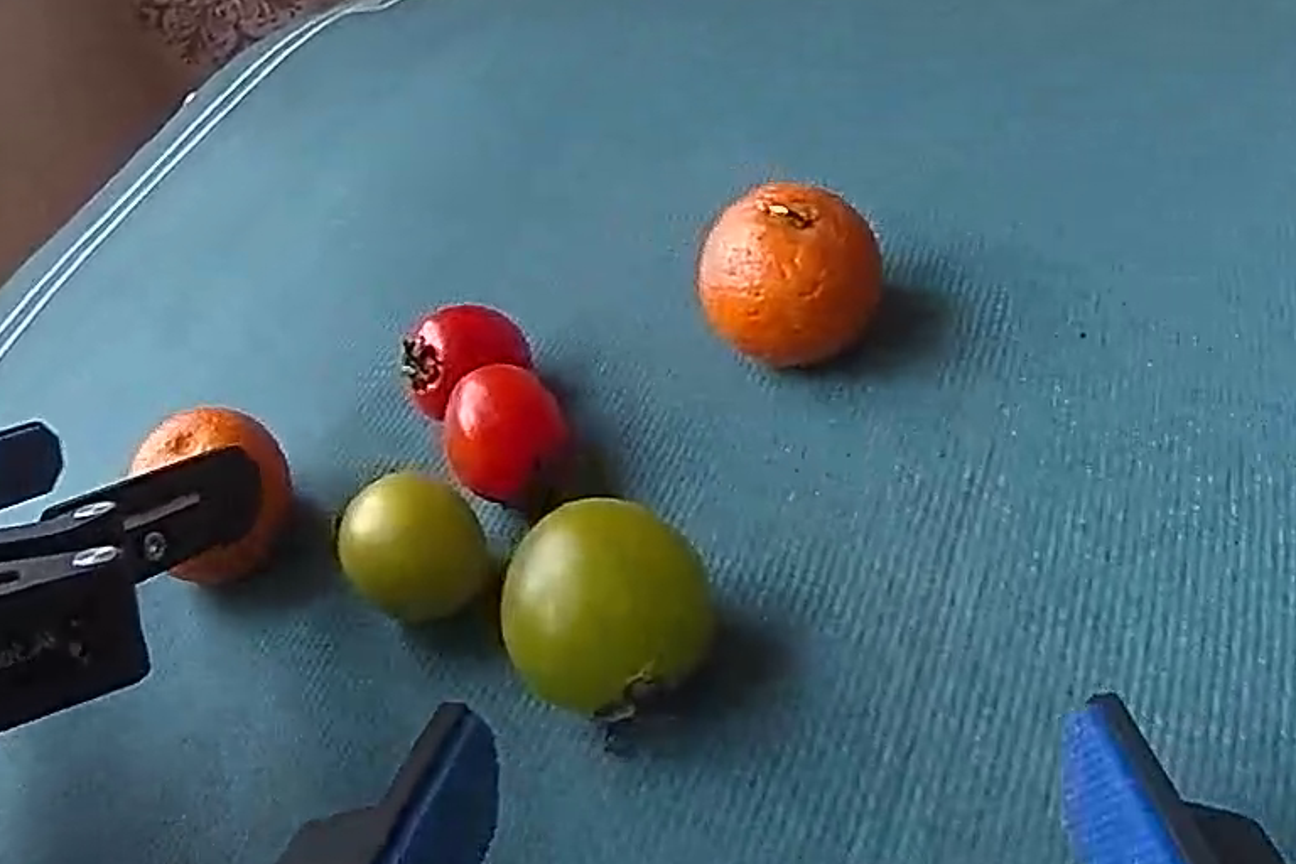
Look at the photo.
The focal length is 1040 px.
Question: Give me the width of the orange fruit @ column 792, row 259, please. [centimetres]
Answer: around 3.8 cm

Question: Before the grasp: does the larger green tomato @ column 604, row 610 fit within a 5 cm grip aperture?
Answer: yes

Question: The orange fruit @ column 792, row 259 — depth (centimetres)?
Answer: around 20.4 cm

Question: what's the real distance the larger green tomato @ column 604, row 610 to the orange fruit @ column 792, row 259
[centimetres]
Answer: around 8.4 cm

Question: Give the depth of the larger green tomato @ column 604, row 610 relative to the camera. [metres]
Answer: around 0.154 m

